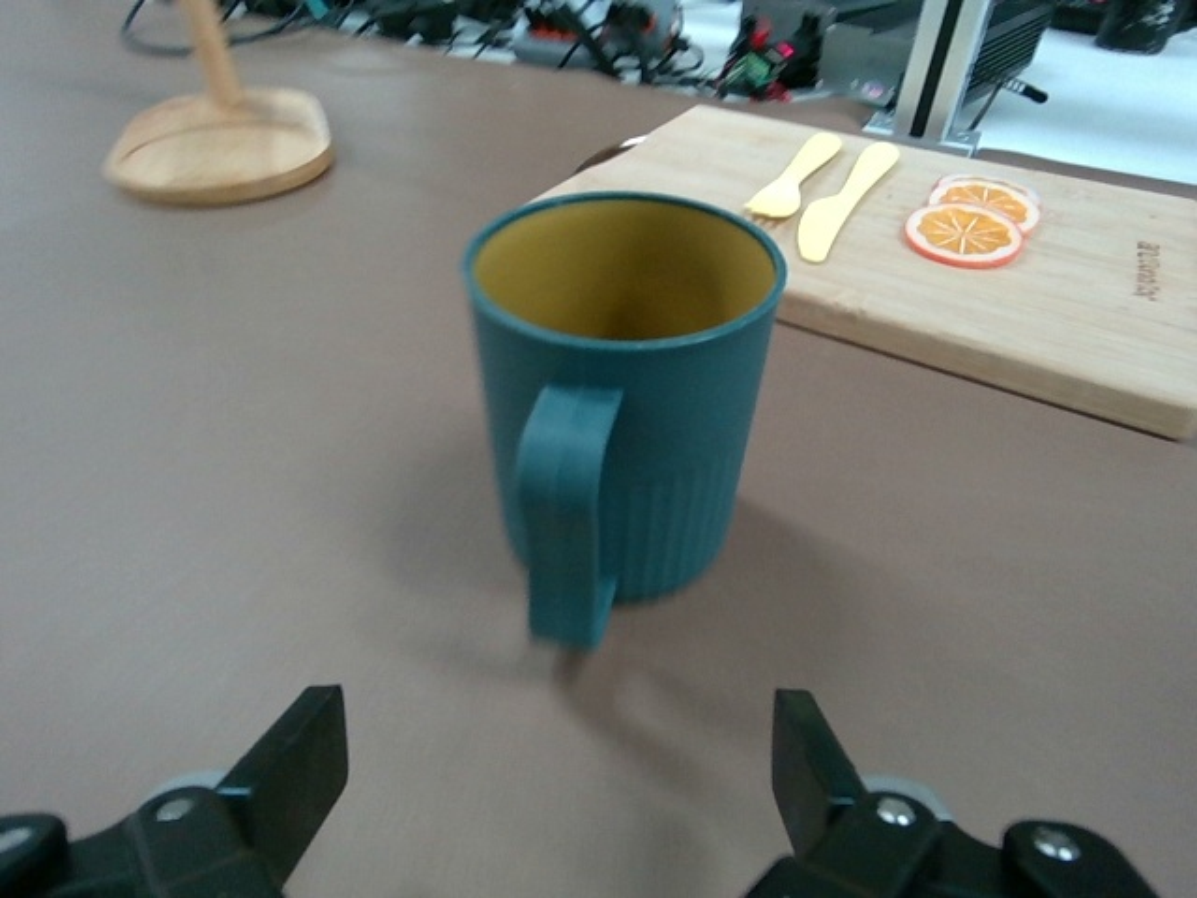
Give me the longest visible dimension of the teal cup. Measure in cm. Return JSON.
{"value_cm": 11.9}

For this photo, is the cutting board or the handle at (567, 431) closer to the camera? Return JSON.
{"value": "handle"}

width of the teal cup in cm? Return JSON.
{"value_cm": 7.0}

